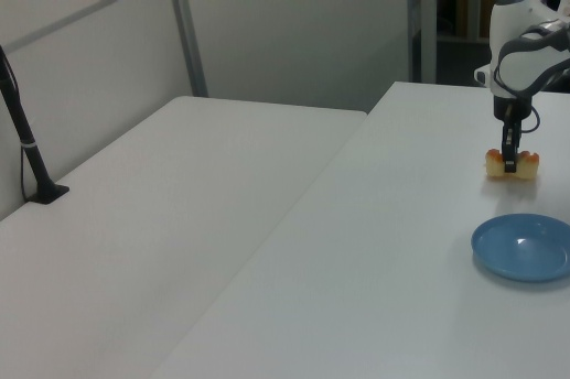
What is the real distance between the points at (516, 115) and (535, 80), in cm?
18.9
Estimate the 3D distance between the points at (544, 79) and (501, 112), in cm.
20.4
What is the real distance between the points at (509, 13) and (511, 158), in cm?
29.5
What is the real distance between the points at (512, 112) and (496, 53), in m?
0.125
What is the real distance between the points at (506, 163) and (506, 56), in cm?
31.2
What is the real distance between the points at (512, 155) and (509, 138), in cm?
4.8
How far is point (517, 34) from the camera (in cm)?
121.4
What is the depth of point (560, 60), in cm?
108.9
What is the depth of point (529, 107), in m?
1.329
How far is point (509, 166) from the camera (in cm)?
141.1
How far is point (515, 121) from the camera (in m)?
1.331
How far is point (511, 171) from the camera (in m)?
1.418
